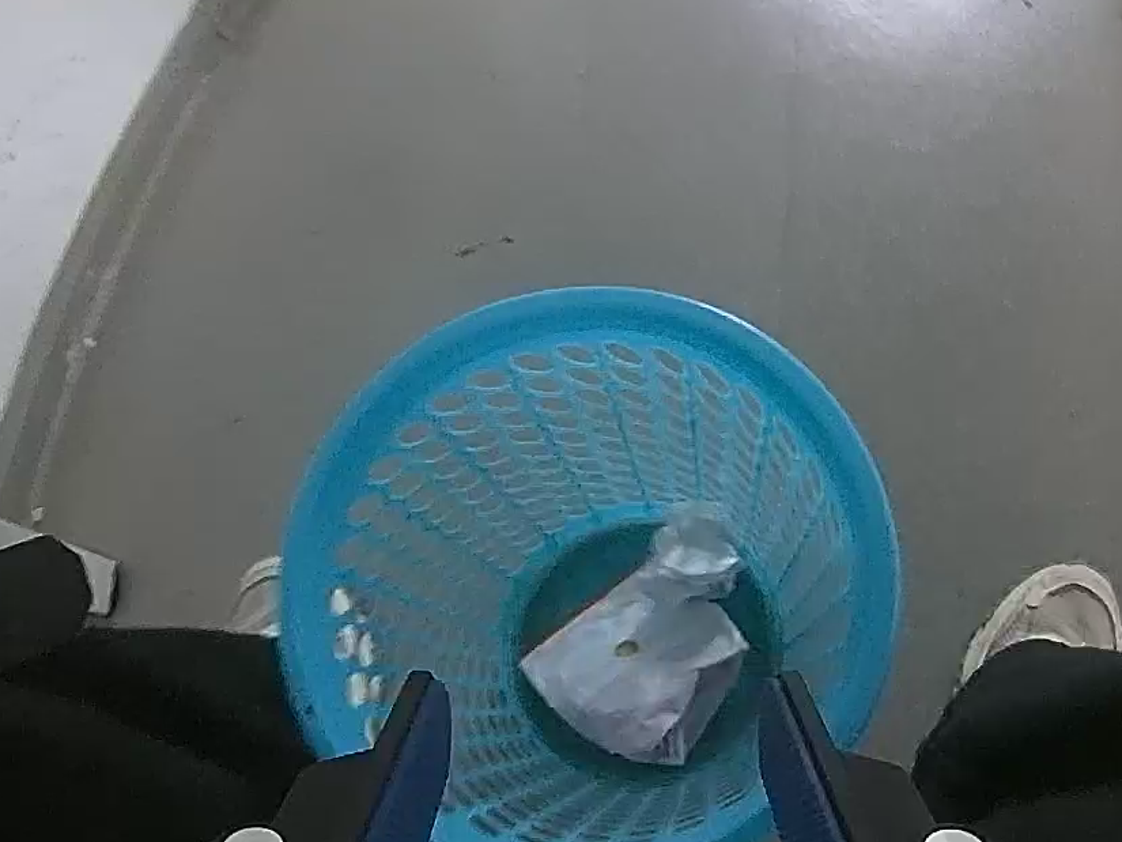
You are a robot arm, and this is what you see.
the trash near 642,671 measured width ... 15 cm
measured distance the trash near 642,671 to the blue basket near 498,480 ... 15 cm
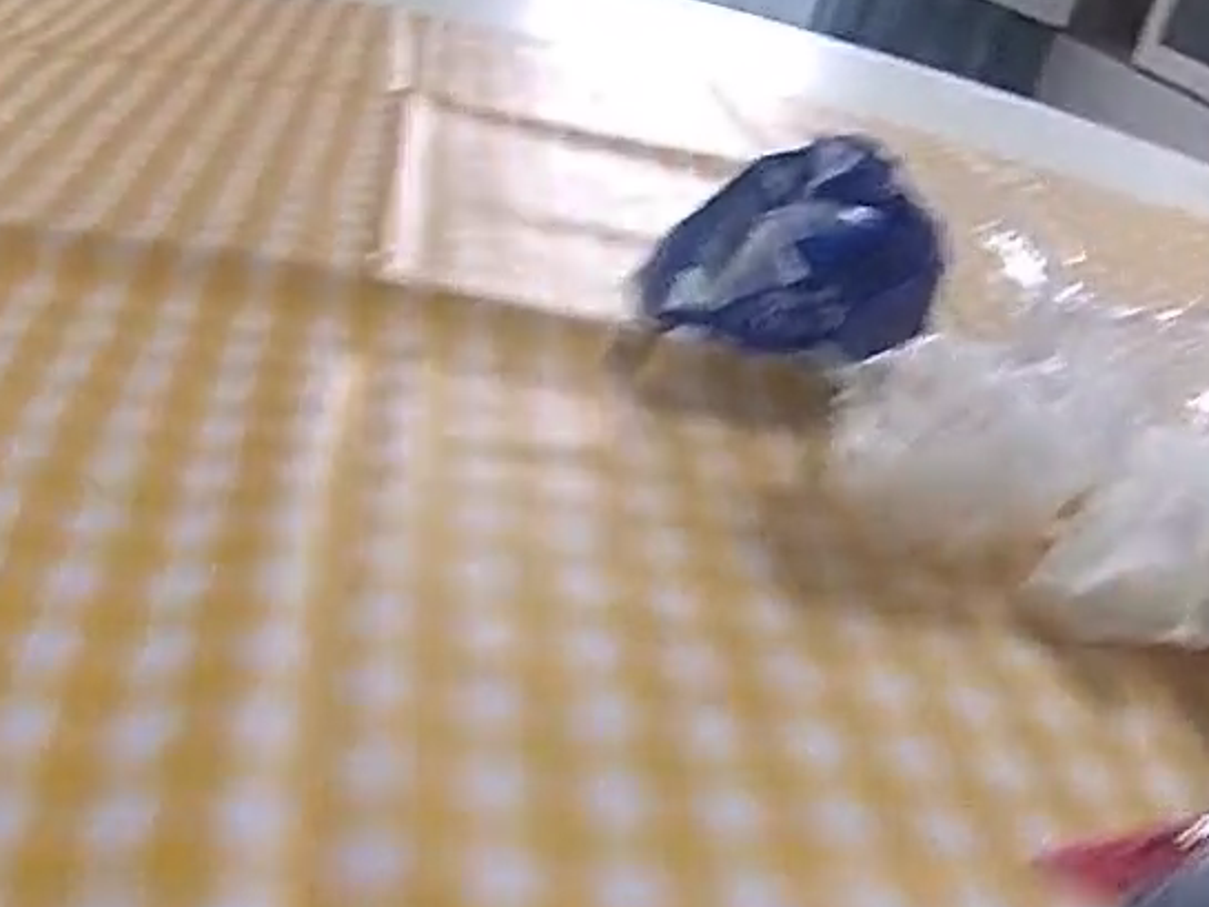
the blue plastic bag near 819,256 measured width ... 9 cm
